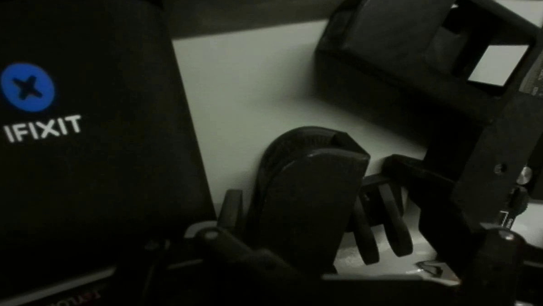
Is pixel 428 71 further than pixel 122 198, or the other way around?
pixel 122 198

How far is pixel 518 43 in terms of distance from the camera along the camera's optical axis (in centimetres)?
14.8

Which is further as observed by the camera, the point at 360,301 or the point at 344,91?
the point at 344,91

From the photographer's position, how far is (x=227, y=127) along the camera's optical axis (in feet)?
0.61

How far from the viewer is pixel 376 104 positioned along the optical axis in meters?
0.19

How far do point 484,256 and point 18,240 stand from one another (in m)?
0.20

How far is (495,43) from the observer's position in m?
0.16

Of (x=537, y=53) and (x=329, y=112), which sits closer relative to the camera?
(x=537, y=53)

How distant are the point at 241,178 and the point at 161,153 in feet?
0.17

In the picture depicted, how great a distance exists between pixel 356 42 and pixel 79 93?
12.1 cm

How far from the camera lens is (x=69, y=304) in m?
0.18

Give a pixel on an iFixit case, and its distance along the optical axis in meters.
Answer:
(59, 145), 0.154 meters

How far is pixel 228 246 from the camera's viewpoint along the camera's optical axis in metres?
0.11

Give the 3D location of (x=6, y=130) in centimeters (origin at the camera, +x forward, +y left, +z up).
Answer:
(15.0, 11.9, 1.0)

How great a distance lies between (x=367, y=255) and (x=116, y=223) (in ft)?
0.44

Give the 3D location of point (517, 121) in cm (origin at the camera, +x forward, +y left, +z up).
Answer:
(16.0, -11.7, 1.5)

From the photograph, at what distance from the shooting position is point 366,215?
0.20m

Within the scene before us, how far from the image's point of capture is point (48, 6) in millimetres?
135
